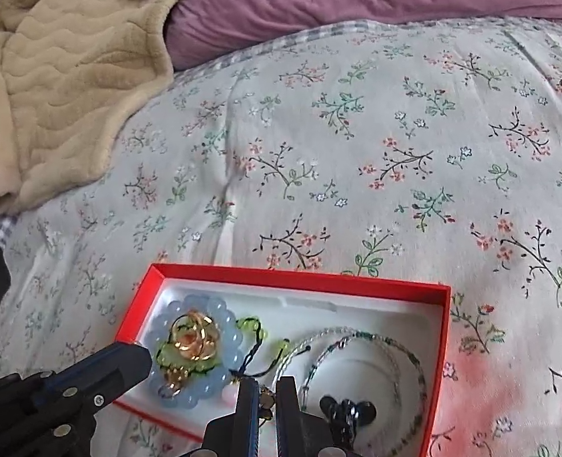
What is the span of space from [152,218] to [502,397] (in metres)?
0.34

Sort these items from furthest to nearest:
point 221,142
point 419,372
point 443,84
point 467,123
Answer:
point 221,142 → point 443,84 → point 467,123 → point 419,372

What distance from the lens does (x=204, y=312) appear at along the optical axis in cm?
19.5

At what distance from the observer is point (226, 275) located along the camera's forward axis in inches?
7.82

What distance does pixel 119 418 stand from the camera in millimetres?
203

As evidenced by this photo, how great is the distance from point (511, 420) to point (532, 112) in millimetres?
245

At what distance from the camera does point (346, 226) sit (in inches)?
9.70

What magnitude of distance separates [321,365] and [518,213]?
0.548ft

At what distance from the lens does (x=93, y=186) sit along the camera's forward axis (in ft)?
1.37

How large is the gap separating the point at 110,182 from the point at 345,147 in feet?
0.94

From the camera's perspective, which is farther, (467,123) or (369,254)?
(467,123)

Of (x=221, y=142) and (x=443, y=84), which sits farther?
(x=221, y=142)

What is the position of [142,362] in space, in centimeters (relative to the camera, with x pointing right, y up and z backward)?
(-6.9, -6.4, -15.6)

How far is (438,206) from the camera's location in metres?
0.23

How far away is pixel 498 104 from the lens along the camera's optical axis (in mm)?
250

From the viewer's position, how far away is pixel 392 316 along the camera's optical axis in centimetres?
15.6

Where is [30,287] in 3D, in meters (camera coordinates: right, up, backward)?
(-0.360, -0.067, -0.408)

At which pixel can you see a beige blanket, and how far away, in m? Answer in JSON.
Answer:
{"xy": [51, 84], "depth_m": 0.552}
